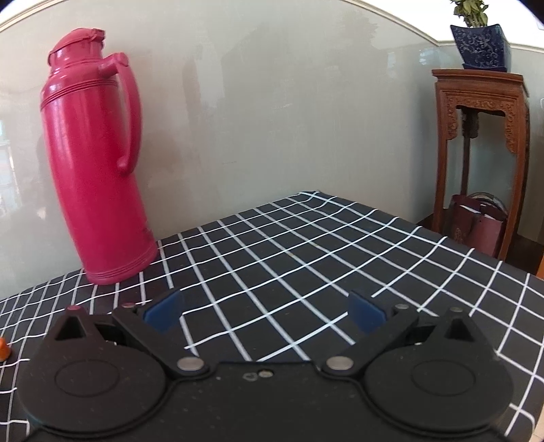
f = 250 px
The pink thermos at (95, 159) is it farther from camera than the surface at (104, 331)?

yes

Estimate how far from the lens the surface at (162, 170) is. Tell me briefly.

0.415m or so.

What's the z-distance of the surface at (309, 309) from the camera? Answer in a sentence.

It's 0.230m away.

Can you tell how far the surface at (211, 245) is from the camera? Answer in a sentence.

Its depth is about 0.380m.

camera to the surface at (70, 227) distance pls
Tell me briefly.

Close to 0.286m.

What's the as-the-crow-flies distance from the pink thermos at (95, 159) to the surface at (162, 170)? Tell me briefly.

About 0.157m, straight-line.

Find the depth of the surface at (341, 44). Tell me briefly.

Maybe 0.503m.

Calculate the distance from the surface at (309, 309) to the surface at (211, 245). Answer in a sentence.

It comes to 0.203m.

